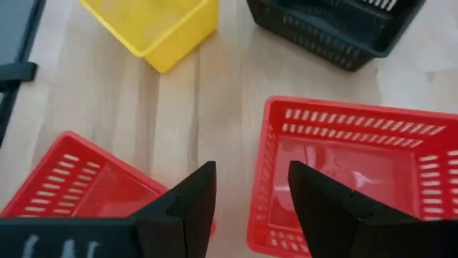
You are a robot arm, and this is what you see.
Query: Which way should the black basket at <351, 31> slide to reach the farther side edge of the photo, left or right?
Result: left
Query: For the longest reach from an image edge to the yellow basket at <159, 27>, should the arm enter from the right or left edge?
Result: right
